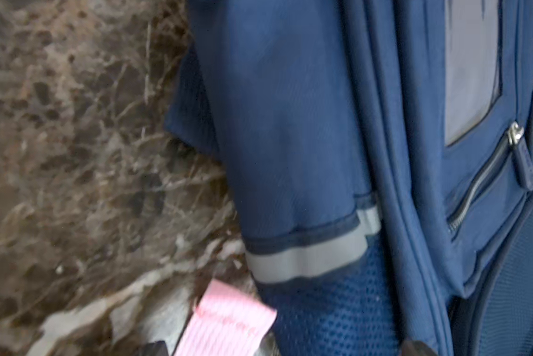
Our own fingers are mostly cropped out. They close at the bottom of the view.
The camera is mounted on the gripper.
Prompt: What is the two-direction offset between the gripper axis and the navy backpack located at (384,93)? Answer in a sentence.
Response: The offset is 3.1 centimeters to the right and 6.6 centimeters up.

Prompt: What's the straight-line gap from fingertip to the pink strap located at (229,324)? Tell me briefly.
Response: My estimate: 2.5 centimeters.

Prompt: Looking down the gripper's axis, how far ahead of the tips is the navy backpack located at (384,93)? Tell me briefly.
Response: 3.5 centimeters along the approach axis.

